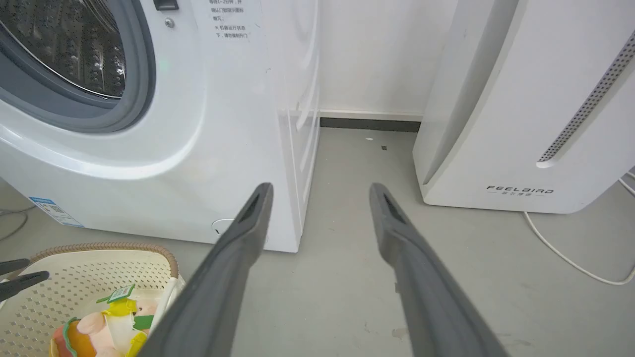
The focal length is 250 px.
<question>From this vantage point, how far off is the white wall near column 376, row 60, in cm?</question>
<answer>about 72.6 centimeters</answer>
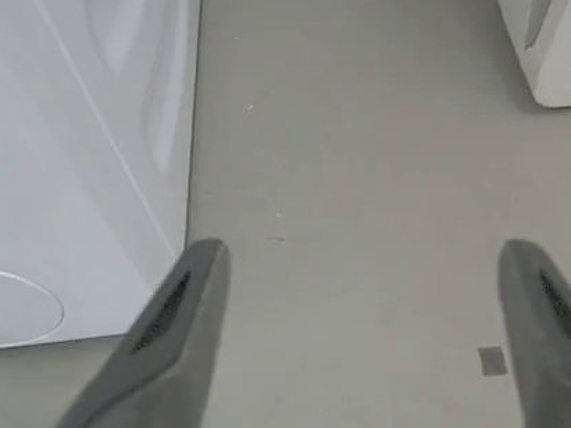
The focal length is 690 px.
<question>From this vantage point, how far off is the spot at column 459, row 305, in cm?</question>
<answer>about 49.1 centimeters</answer>
